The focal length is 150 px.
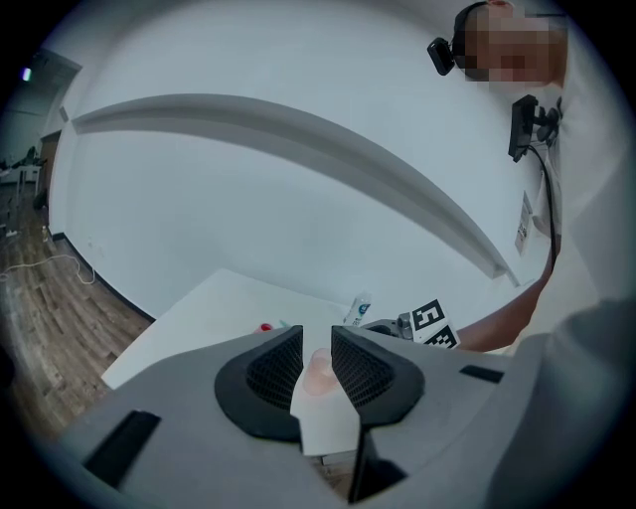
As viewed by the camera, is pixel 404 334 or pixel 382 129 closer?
pixel 404 334

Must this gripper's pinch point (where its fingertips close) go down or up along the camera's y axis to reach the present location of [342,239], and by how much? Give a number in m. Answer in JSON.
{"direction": "up", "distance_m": 0.130}

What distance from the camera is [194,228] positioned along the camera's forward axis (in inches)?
25.04

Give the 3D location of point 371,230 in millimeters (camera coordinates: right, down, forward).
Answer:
(256, -124, 731)

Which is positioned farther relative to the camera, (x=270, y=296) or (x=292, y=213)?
(x=292, y=213)

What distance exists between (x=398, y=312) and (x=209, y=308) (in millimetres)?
1010

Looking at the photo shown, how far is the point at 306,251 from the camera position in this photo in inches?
28.45

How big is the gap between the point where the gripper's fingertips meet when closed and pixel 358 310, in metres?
0.500

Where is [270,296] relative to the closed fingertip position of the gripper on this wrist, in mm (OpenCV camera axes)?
(-216, 123, 492)

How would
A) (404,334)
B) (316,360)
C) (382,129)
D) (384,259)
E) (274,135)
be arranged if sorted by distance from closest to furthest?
(404,334) → (316,360) → (382,129) → (274,135) → (384,259)

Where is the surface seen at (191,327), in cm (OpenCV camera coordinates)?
(-34.1, 19.3, 30.2)

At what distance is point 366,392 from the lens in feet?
0.218

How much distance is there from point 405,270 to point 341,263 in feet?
1.317

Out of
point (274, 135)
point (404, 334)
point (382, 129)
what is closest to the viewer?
point (404, 334)

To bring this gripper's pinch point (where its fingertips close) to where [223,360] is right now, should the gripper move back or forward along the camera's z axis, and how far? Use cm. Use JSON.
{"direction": "back", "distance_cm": 5.5}

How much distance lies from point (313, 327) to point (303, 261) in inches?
12.65

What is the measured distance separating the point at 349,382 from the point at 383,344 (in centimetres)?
3.9

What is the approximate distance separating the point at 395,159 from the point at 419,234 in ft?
1.463

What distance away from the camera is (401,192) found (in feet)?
2.294

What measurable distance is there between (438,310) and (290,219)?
0.636m

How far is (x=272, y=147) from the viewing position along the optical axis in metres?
0.591

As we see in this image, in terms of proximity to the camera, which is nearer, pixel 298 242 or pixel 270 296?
pixel 270 296

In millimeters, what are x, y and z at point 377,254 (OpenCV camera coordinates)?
(299, -4, 764)

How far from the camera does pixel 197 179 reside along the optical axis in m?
0.581

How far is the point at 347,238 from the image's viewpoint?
2.387 ft

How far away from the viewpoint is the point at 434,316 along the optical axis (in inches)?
7.60

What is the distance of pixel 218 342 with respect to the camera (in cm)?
30.8
